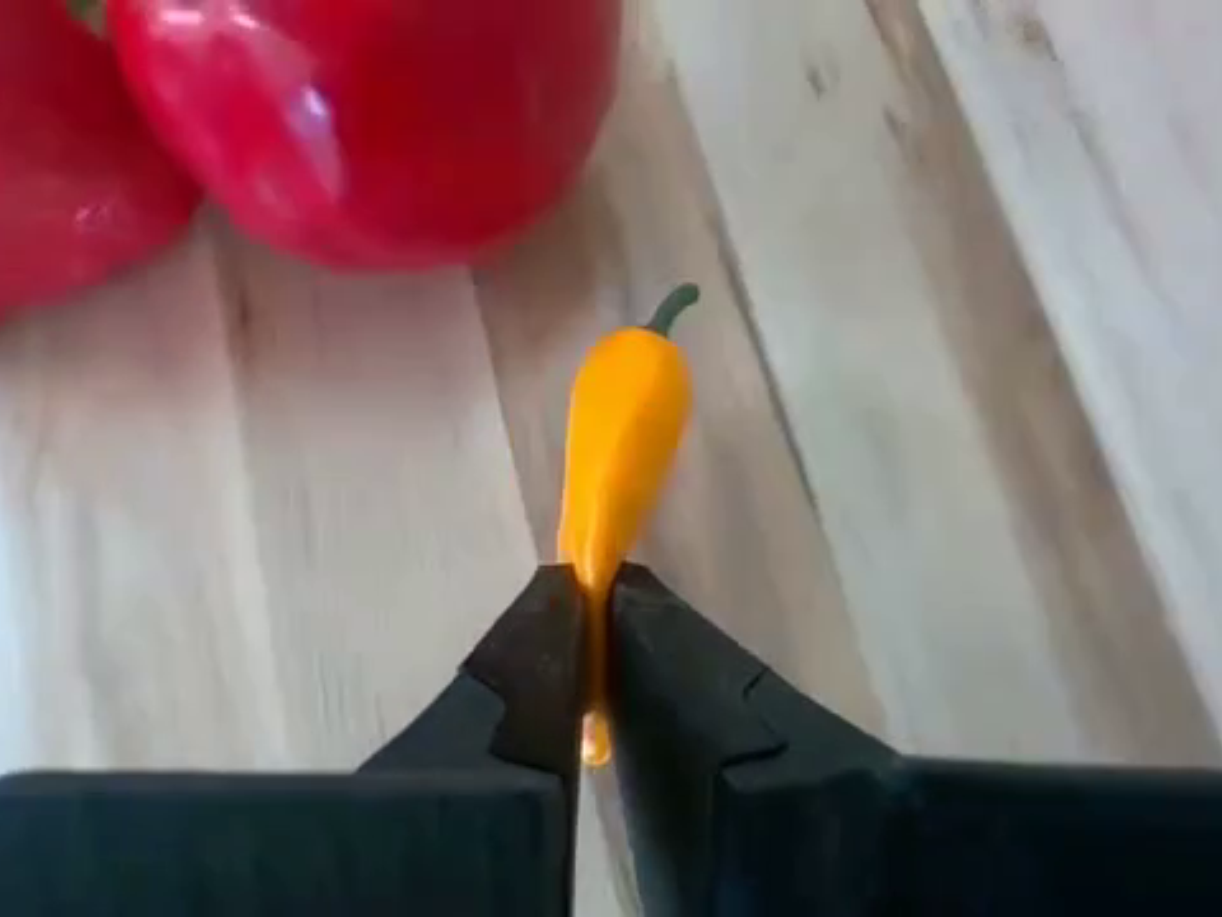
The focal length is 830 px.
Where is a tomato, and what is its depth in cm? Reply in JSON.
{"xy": [380, 123], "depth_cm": 9.1}
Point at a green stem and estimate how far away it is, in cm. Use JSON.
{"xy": [686, 291], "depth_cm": 13.2}
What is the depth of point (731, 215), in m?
0.136
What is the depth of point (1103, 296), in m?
0.127
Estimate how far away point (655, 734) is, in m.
0.074
